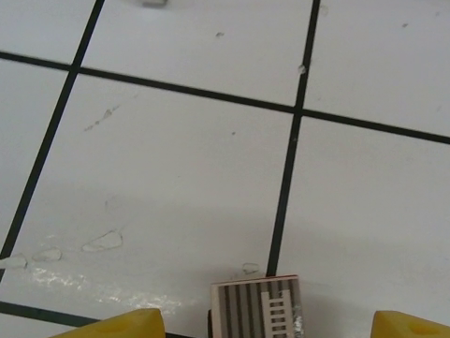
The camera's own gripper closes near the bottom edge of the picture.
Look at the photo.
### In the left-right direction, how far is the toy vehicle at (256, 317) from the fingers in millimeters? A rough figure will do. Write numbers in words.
left by three millimetres

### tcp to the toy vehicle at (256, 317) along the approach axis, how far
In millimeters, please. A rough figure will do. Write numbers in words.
eight millimetres

